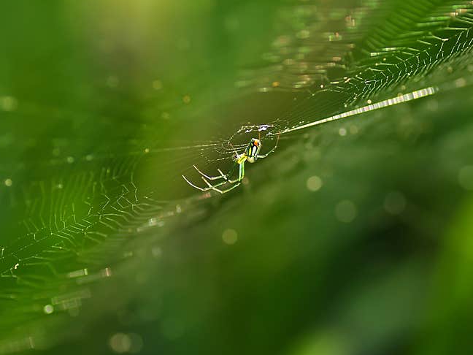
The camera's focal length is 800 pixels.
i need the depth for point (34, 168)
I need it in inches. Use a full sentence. Point (34, 168) appears at a camera distance of 6.2 inches.
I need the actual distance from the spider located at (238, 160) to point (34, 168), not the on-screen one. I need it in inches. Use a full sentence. Between the spider located at (238, 160) and point (34, 168), the distance is 1.6 inches.
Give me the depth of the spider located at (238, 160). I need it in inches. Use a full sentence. From the viewpoint of this photo, the spider located at (238, 160) is 6.6 inches away.
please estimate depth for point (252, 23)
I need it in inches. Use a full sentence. By my estimate, point (252, 23) is 6.7 inches from the camera.
